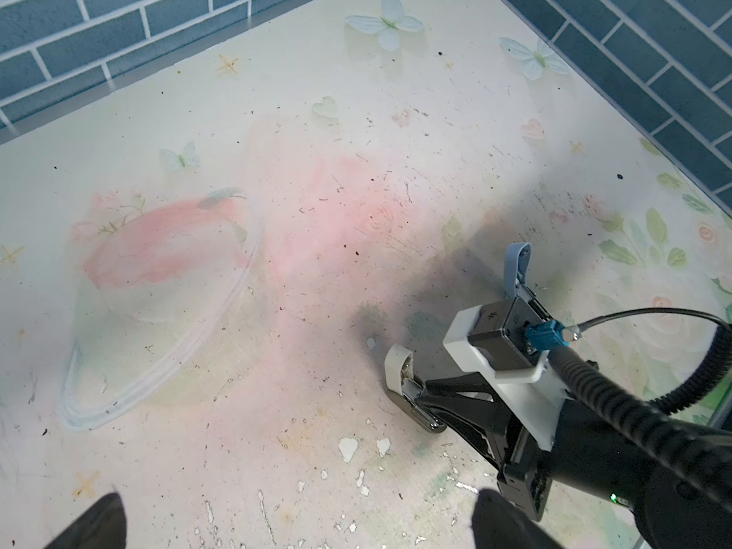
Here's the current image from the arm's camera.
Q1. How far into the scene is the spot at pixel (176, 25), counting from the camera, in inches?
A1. 17.2 inches

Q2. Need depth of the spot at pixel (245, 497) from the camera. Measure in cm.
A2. 28.9 centimeters

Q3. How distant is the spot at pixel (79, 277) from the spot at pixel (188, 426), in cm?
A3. 17.7 centimeters

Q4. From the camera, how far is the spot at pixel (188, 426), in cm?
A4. 29.2 centimeters

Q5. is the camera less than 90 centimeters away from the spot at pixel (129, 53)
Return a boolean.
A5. True

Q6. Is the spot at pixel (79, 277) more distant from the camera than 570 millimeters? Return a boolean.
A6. False

